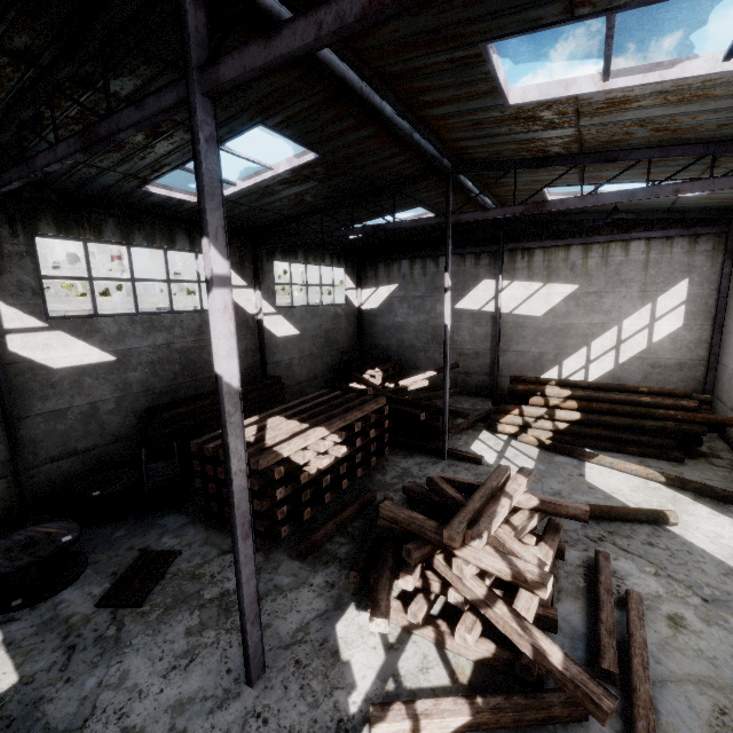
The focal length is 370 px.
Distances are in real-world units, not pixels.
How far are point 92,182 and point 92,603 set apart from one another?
9043mm

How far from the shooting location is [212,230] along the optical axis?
155 inches

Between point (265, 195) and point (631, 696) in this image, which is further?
point (265, 195)

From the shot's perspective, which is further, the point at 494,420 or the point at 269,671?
the point at 494,420

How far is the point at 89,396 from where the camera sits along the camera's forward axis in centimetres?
1009

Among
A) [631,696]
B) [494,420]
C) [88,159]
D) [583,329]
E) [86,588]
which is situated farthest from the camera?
[583,329]

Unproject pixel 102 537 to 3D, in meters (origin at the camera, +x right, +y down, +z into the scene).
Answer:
(-5.94, 3.85, 8.25)

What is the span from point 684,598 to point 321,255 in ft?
56.2

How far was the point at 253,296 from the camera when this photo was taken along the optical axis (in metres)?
14.8

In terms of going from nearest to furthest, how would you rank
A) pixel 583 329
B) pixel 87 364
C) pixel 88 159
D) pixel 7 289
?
pixel 88 159 → pixel 7 289 → pixel 87 364 → pixel 583 329

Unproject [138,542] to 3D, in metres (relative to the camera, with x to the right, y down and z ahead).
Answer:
(-5.03, 3.87, 8.06)

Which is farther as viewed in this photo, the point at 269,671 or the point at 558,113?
the point at 558,113

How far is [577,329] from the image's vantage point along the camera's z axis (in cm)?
1617

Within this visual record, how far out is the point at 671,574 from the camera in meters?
6.80

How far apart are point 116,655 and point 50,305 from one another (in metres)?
19.4

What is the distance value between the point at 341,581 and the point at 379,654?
1.58 m

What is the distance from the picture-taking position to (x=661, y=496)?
938 centimetres

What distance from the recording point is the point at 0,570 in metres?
6.23

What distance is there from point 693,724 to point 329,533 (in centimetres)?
598

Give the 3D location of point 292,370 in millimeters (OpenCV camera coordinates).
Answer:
(-3445, 187, 17094)

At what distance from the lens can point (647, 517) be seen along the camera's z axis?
8.16m

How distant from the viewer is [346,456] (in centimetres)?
1029

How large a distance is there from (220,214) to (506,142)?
7.31 meters
